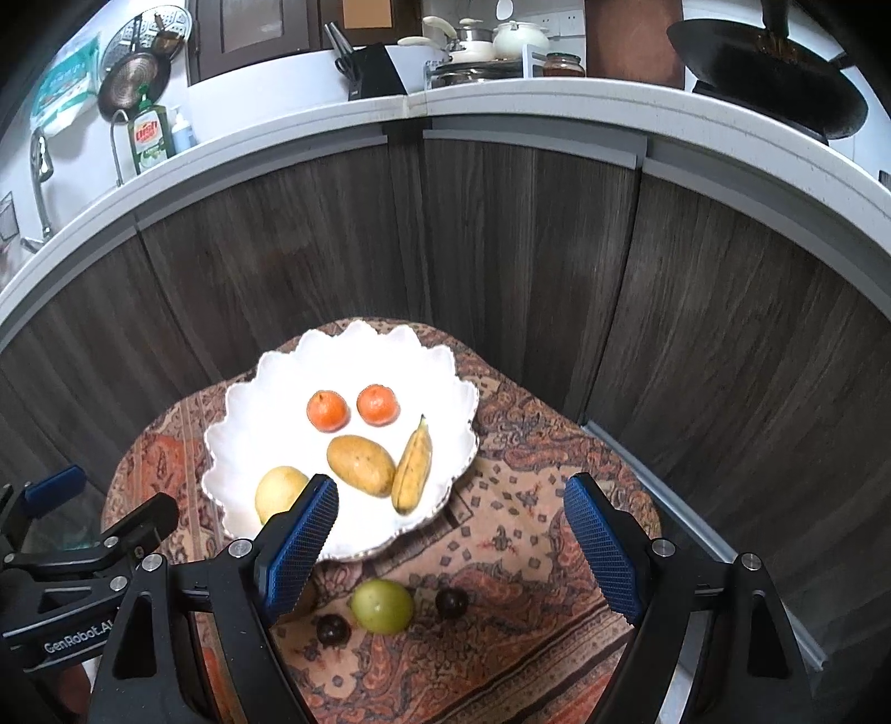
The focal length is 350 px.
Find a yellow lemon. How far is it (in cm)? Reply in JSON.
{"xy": [279, 490], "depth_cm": 26.4}
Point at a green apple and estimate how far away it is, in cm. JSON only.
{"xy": [382, 606], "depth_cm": 21.0}
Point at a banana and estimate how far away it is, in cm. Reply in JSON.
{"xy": [412, 466], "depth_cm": 30.0}
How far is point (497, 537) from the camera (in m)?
0.280
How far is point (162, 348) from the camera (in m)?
0.404
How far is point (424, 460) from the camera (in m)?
0.310
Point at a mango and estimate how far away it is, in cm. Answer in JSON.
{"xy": [361, 465], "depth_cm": 30.0}
